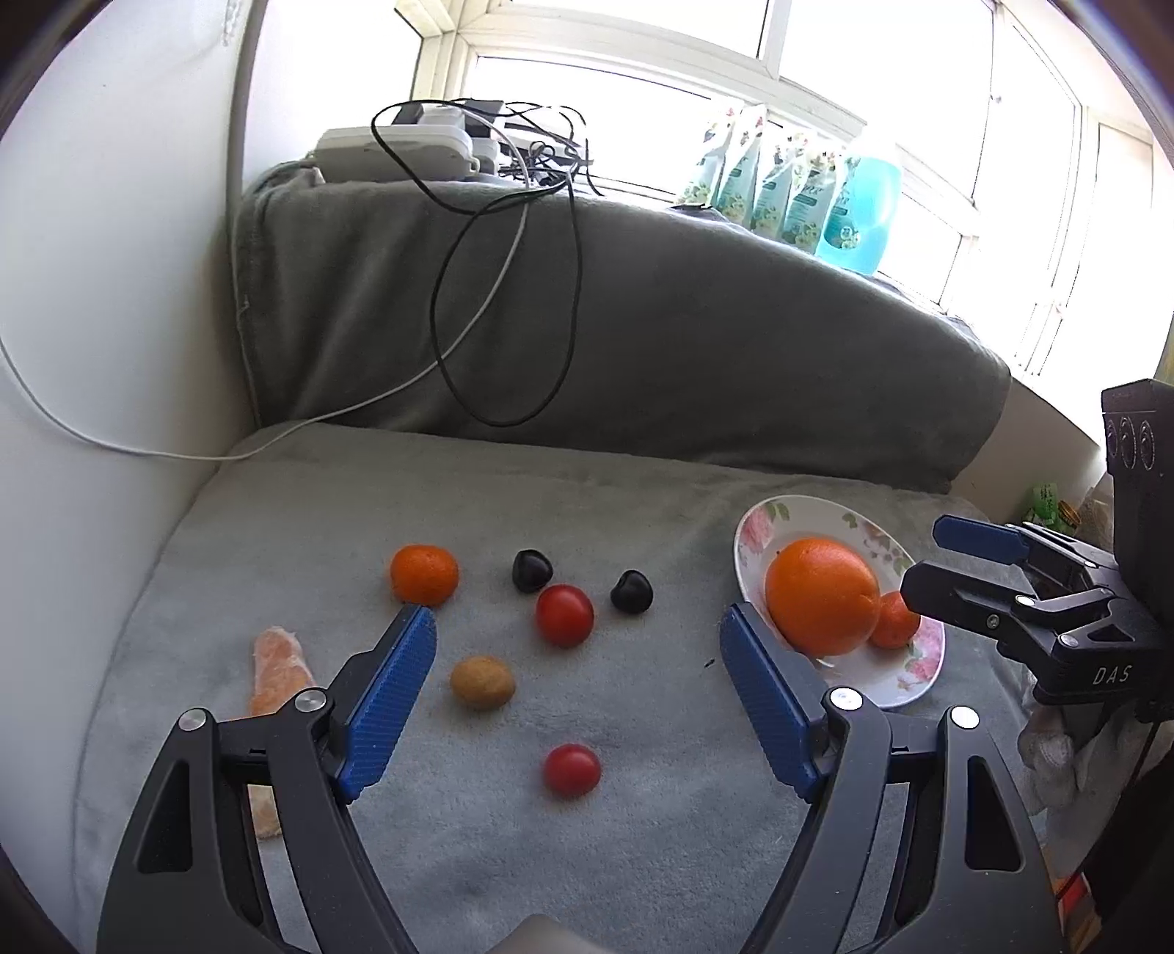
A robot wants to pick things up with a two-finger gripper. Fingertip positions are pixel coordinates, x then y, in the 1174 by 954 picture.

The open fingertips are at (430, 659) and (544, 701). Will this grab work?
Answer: Yes

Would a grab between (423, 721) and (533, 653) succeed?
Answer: Yes

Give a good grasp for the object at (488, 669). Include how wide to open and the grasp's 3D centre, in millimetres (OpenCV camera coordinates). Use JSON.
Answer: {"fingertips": [[428, 685], [537, 688]], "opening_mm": 52, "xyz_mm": [-44, 93, 193]}

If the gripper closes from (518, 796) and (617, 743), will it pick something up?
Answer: Yes

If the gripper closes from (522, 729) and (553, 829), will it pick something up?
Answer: No

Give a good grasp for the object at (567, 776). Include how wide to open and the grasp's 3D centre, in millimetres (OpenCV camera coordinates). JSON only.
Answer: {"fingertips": [[527, 743], [616, 798]], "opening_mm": 47, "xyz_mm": [-3, 124, 169]}

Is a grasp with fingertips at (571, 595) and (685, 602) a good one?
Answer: No

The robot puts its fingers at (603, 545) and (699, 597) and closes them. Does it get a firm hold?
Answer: No

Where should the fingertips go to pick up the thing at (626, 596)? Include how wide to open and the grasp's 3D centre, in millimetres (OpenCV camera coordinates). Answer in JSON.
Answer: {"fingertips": [[597, 582], [667, 612]], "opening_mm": 44, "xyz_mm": [30, 62, 251]}

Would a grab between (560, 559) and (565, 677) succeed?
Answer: No

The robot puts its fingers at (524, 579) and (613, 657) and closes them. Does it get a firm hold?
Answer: No

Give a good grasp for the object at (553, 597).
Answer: [[515, 607], [610, 633]]

